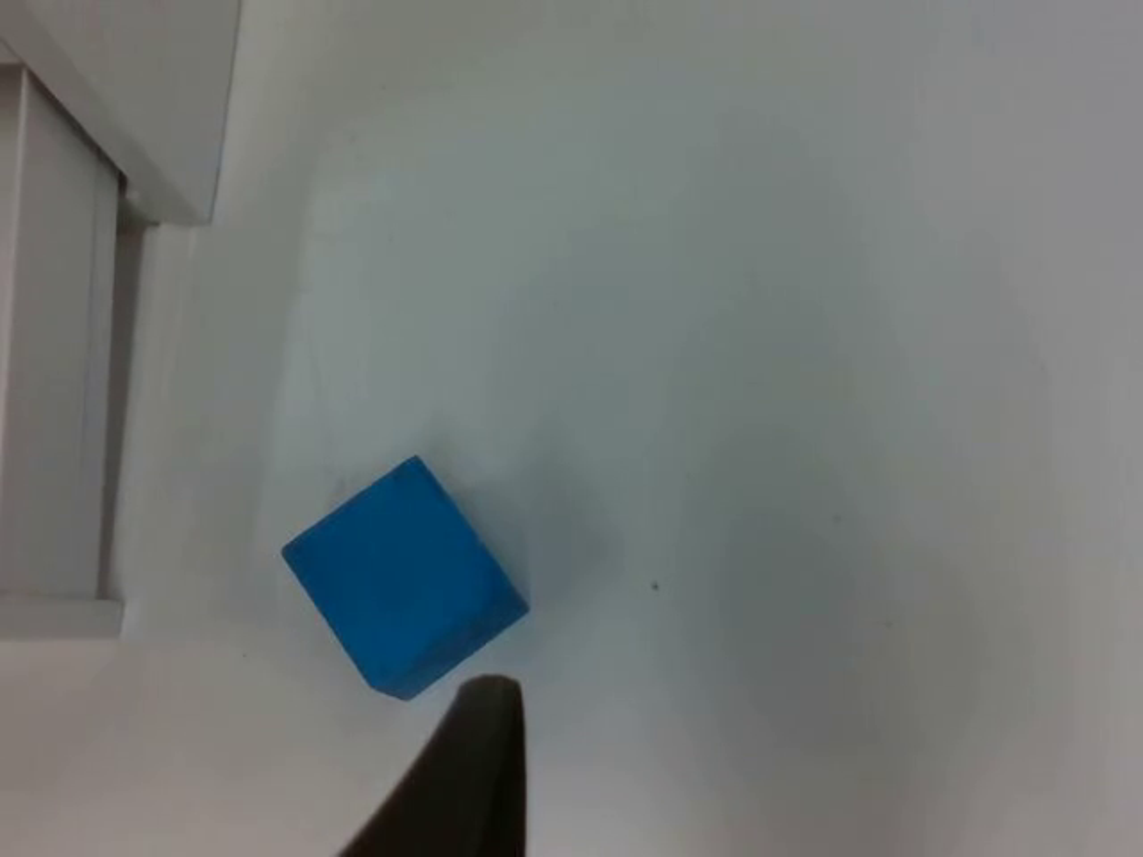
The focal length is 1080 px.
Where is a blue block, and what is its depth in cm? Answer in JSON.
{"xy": [406, 584], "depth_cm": 30.7}
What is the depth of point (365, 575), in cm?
31.0
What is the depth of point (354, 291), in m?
0.392
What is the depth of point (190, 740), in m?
0.350
